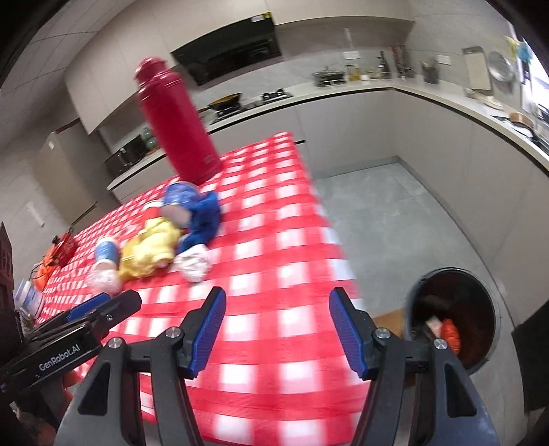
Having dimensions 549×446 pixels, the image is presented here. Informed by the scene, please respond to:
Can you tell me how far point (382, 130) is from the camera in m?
1.539

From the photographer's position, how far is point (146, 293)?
28.9 centimetres

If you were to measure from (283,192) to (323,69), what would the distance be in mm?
2066

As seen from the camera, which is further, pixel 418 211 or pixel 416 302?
pixel 418 211

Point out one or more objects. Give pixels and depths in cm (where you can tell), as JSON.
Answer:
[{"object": "white crumpled paper ball", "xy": [193, 263], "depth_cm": 26.4}, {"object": "yellow crumpled wrapper", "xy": [148, 250], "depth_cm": 29.4}, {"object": "small blue cup", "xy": [107, 254], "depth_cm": 34.9}, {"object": "blue cloth", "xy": [202, 220], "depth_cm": 30.3}, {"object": "red basket", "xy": [63, 245]}, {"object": "tall red flask", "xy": [178, 124], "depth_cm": 39.9}]

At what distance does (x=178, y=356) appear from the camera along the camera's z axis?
0.065 meters

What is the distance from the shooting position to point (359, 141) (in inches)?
64.24

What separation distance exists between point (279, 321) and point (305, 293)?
1.55 inches

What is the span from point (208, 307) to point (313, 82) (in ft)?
7.513

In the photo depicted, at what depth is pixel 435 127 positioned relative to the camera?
956 millimetres

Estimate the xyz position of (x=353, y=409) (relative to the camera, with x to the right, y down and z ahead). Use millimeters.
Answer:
(62, 139, 117)

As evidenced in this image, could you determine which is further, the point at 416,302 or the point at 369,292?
the point at 369,292

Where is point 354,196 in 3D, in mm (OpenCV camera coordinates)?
(646, -331, 1628)

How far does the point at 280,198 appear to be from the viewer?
0.345m

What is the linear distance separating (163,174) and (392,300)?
209.9cm

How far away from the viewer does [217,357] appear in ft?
0.613

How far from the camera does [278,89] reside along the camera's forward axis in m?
1.745
